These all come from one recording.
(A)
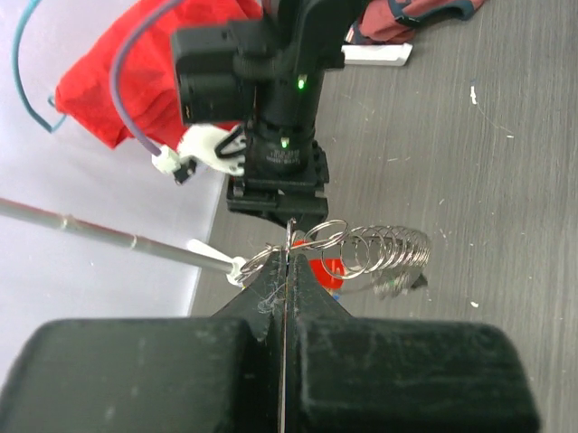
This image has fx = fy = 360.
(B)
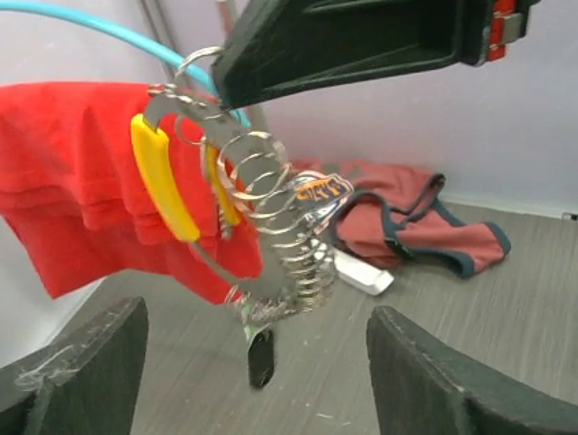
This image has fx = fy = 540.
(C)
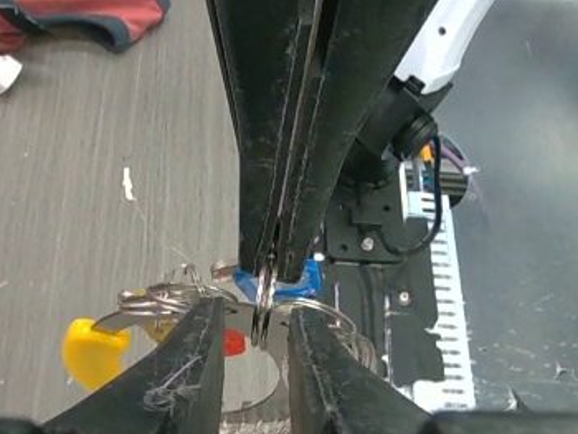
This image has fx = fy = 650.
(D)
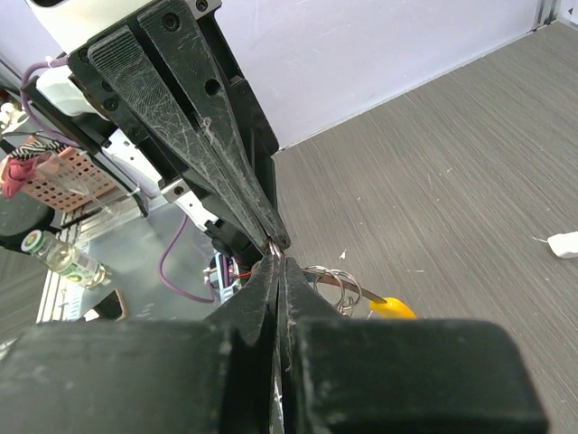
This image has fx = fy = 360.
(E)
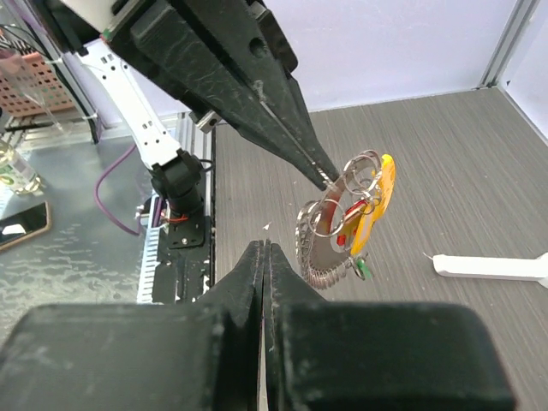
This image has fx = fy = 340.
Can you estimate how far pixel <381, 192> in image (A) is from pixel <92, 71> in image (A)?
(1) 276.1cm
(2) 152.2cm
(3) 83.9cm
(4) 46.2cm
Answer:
(4)
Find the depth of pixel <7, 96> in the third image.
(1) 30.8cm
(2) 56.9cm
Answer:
(2)
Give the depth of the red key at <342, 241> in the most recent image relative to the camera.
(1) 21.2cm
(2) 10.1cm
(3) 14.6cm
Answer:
(1)
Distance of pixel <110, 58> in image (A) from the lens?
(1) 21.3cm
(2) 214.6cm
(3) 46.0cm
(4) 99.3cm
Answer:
(3)
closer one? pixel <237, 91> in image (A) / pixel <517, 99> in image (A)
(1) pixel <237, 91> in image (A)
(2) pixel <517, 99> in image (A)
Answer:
(1)
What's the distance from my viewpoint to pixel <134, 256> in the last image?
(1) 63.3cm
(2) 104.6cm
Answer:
(1)
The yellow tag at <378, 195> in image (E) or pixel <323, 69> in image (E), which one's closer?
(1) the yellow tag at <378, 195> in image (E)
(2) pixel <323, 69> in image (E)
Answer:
(1)
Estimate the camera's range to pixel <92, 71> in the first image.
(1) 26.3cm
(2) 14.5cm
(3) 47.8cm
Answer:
(3)
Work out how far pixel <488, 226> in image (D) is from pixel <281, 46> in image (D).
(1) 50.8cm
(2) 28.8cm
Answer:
(1)
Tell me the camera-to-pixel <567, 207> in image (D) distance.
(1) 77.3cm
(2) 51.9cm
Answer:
(2)
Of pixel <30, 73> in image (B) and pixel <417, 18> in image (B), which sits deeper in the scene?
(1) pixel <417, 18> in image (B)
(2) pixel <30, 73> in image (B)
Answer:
(2)
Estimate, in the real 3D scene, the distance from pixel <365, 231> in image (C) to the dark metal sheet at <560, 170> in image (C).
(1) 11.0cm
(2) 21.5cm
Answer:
(2)
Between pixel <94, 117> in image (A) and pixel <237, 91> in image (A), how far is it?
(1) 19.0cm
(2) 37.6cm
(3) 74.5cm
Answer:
(2)
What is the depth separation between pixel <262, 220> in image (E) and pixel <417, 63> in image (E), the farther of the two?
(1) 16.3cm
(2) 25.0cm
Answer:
(1)
